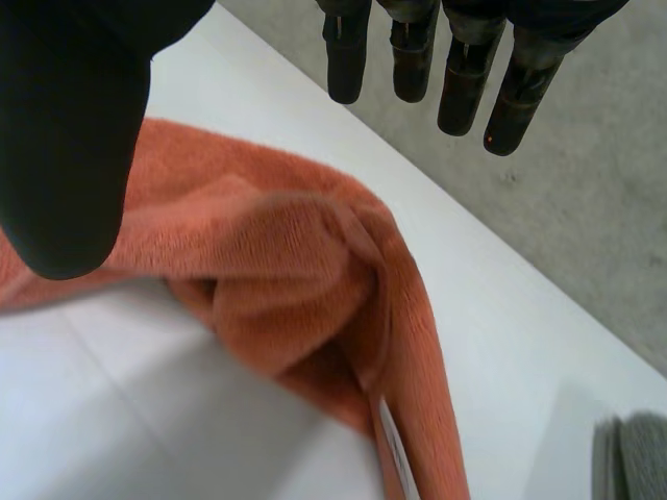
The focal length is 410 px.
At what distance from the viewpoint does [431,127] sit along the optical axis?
0.624m

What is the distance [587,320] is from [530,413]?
278 mm

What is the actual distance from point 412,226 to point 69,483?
39.4 centimetres

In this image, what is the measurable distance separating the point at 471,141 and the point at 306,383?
1.561ft

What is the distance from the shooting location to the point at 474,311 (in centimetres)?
41.1

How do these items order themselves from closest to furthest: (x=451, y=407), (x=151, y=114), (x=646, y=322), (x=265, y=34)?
(x=451, y=407), (x=151, y=114), (x=646, y=322), (x=265, y=34)

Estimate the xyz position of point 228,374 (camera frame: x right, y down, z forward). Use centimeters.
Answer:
(-5.7, 7.2, 23.2)

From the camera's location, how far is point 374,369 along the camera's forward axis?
9.25 inches

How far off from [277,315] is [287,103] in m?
0.418

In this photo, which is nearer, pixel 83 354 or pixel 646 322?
pixel 83 354

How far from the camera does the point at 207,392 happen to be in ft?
0.717

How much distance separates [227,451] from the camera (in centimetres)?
20.2

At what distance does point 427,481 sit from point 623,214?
19.44 inches

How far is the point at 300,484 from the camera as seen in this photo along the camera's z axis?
0.678 feet

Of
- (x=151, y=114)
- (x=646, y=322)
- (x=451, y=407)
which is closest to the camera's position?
(x=451, y=407)

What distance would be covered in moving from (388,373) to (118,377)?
13.6cm

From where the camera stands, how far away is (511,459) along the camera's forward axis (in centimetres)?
28.8

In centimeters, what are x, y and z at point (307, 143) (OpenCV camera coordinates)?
(-2.7, -12.7, 50.6)

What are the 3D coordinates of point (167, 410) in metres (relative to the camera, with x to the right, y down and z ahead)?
(-0.080, 0.081, 0.202)

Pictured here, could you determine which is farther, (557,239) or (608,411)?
(557,239)

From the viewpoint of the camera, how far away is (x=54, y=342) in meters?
0.200

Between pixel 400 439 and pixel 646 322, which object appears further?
pixel 646 322

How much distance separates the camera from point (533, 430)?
12.66 inches
